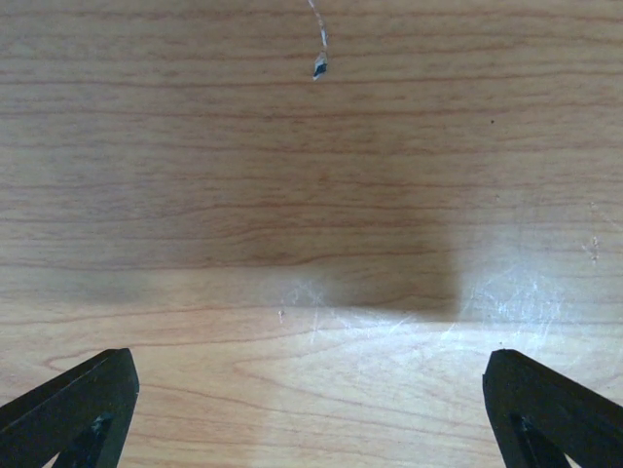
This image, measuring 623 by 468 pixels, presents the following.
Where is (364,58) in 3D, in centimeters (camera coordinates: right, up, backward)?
(1.4, 4.3, -9.2)

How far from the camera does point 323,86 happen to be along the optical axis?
9.4 cm

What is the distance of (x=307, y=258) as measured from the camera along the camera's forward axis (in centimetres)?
10.9

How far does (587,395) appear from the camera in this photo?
6.7 centimetres

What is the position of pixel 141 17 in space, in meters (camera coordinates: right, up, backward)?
(-0.041, 0.054, -0.092)

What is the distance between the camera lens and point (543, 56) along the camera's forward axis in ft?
0.291

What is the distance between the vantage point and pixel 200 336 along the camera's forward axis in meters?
0.119

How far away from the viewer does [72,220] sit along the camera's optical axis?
0.110 metres

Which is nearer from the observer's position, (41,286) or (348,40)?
(348,40)

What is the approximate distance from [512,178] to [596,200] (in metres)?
0.023

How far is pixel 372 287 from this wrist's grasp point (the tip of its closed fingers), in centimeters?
3.0

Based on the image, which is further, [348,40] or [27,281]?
[27,281]

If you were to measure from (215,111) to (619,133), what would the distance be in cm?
10.1

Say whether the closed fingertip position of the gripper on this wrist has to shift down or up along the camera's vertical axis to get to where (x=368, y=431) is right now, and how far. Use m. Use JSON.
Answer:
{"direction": "down", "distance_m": 0.030}

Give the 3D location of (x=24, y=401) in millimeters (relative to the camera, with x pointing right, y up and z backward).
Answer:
(-49, -29, -66)

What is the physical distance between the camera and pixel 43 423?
0.208 feet

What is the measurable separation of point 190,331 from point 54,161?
0.062m

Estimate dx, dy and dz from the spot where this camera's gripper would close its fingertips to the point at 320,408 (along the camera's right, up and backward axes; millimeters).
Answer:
(4, -22, -29)

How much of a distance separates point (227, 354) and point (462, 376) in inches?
2.90

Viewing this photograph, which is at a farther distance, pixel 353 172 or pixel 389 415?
pixel 389 415

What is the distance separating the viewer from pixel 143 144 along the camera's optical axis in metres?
0.102

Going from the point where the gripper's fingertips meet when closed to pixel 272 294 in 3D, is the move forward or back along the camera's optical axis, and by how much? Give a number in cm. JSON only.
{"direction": "forward", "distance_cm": 1.8}

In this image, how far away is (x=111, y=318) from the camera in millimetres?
119

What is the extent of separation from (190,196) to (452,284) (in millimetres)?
78

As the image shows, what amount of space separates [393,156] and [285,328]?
0.059 meters
